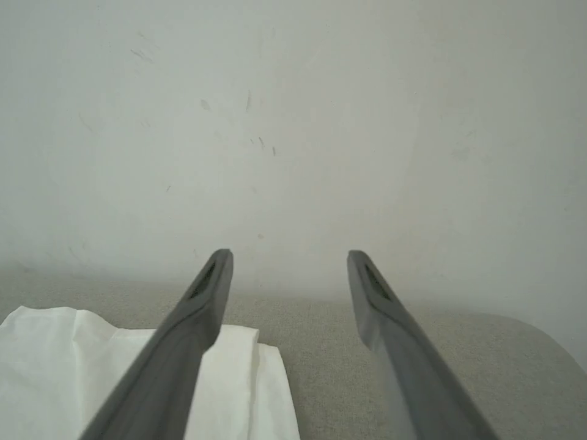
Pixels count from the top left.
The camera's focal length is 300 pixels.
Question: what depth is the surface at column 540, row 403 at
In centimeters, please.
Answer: Seen from the camera, the surface at column 540, row 403 lies at a depth of 31.3 cm.

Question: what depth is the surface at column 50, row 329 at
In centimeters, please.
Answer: Seen from the camera, the surface at column 50, row 329 lies at a depth of 34.9 cm.

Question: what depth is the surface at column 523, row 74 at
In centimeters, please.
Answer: Seen from the camera, the surface at column 523, row 74 lies at a depth of 35.5 cm.

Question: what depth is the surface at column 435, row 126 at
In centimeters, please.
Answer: Seen from the camera, the surface at column 435, row 126 lies at a depth of 39.7 cm.

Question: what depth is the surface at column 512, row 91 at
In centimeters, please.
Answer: Seen from the camera, the surface at column 512, row 91 lies at a depth of 36.5 cm.

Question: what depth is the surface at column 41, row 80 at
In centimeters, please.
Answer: Seen from the camera, the surface at column 41, row 80 lies at a depth of 43.0 cm.

